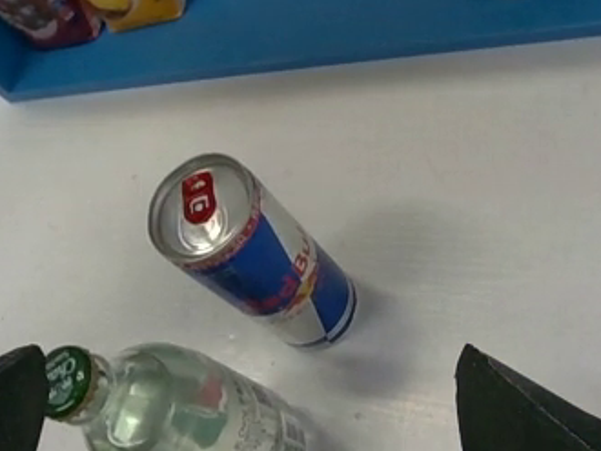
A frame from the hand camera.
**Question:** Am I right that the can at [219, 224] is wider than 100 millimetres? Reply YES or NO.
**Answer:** NO

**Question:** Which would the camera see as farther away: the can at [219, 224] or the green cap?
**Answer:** can

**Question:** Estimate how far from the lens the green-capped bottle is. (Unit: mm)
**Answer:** 283

